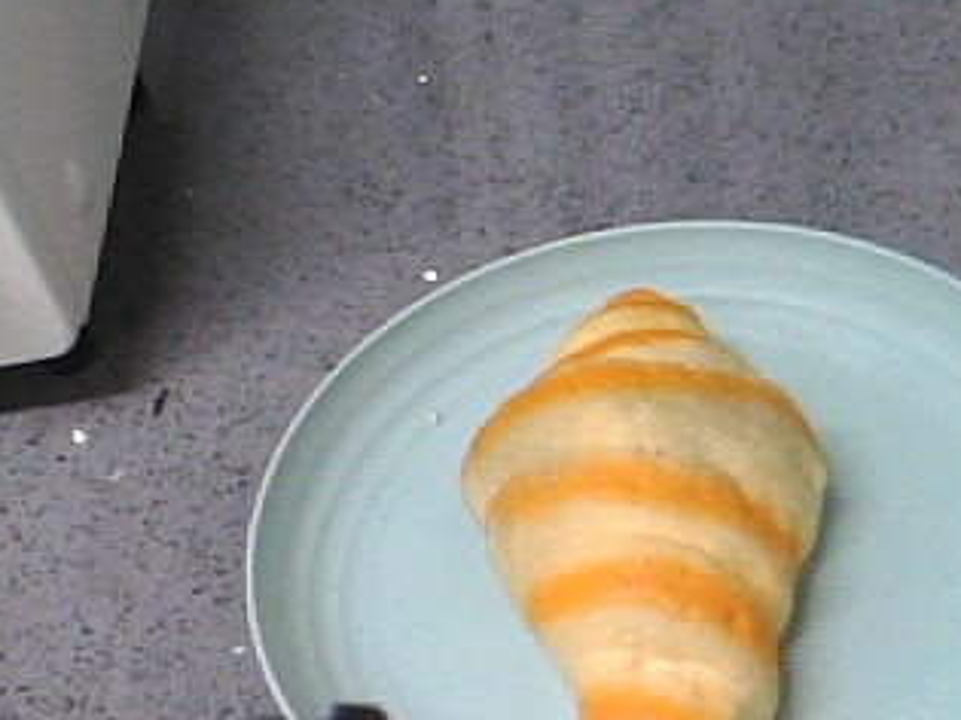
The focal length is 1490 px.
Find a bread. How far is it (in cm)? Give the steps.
Location: (642, 489)
Endpoints: (537, 637), (822, 489)
Size in the image = sqrt((822 - 537)^2 + (637 - 489)^2) = 321 px
Real size ≈ 7.3 cm
Depth = focal length * real size / size in the image = 1490 * 7.3 / 321 = 33.9 cm
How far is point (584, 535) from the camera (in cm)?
32.9
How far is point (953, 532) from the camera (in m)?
0.350
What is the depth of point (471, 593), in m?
0.375
